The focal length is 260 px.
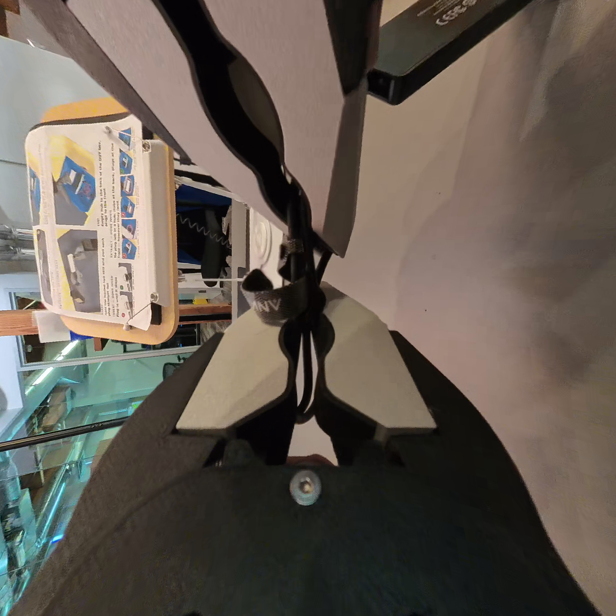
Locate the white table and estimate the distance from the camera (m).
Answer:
(500,300), 0.147 m

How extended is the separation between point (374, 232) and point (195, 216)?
2.01m

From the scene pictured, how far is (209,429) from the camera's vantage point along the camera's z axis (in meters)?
0.06

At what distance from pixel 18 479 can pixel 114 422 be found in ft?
12.14

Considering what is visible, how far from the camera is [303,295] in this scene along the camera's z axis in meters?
0.10

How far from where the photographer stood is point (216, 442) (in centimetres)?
6.0

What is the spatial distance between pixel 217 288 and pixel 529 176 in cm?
430.0

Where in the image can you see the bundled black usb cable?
(306, 363)

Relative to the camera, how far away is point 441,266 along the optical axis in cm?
17.7

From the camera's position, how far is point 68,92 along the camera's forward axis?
3.31 meters

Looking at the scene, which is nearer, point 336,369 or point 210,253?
point 336,369

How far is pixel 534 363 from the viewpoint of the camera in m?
0.14

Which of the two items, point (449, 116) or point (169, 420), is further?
point (449, 116)

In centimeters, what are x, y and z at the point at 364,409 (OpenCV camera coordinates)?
(1.5, 2.6, 6.7)

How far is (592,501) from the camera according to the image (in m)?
0.12

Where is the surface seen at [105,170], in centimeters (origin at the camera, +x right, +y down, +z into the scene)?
(-28.6, -19.4, 36.4)

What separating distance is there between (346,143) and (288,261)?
0.04 m

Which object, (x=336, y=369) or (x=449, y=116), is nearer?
(x=336, y=369)

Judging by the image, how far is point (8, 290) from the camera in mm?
2940
